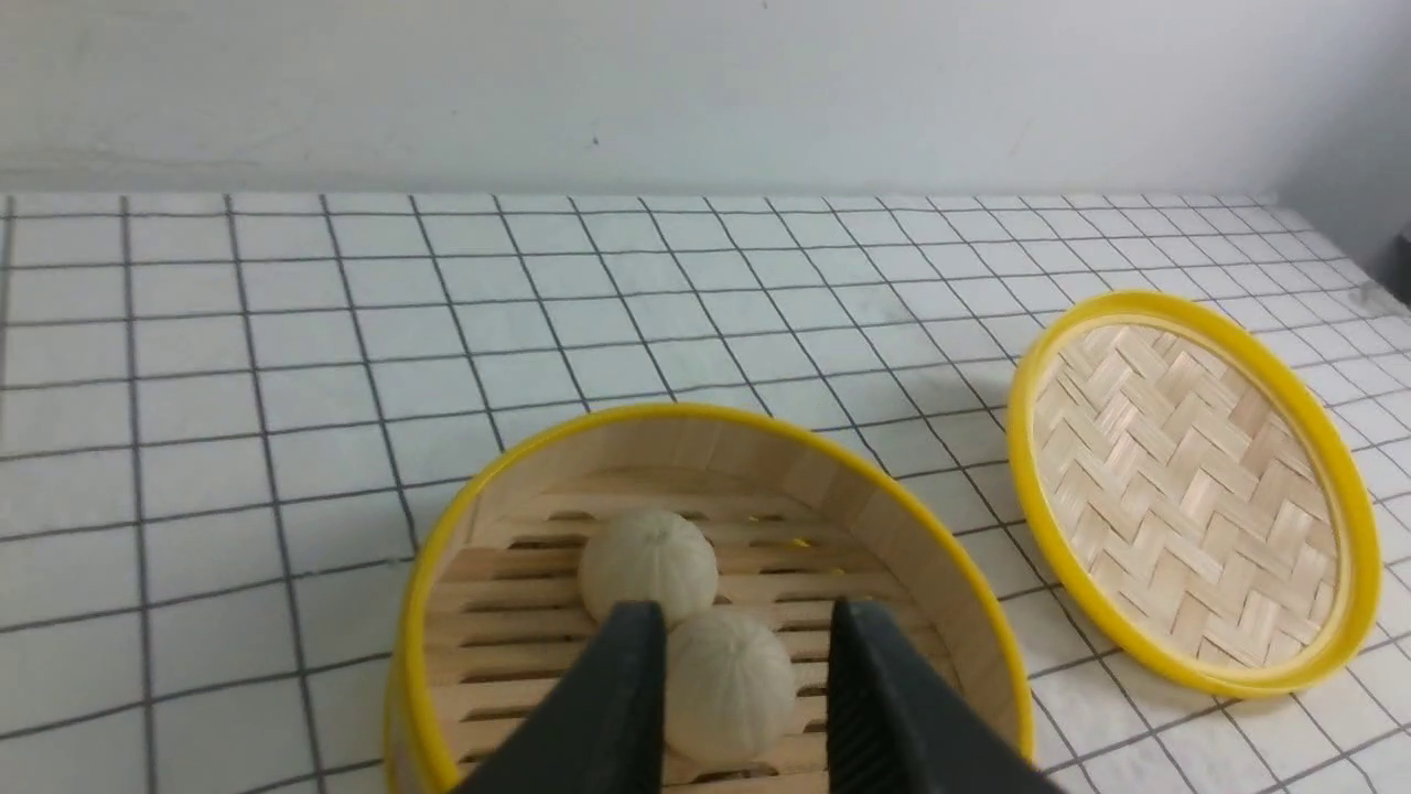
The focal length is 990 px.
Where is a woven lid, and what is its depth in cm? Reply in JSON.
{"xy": [1193, 500], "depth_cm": 54.0}
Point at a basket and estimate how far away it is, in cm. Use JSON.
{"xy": [820, 530], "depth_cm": 44.1}
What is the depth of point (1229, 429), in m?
0.57
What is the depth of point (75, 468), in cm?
38.8
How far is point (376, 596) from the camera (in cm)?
38.6
